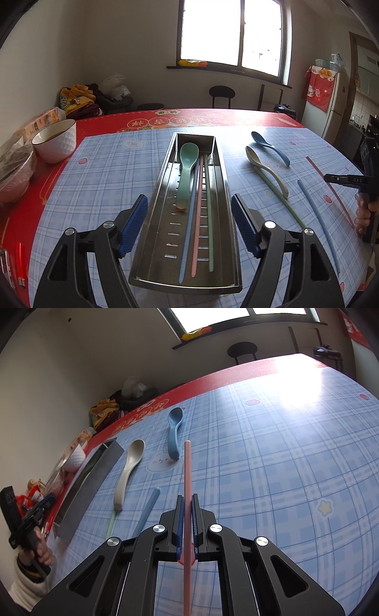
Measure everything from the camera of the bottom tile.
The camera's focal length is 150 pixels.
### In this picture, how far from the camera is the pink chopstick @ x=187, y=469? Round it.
13 centimeters

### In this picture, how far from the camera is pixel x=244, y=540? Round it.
7 centimeters

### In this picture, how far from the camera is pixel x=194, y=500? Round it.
11 centimeters

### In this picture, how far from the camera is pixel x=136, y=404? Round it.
103 centimeters

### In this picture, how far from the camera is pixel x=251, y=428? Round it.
19 centimeters

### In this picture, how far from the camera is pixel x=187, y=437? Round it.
25 centimeters

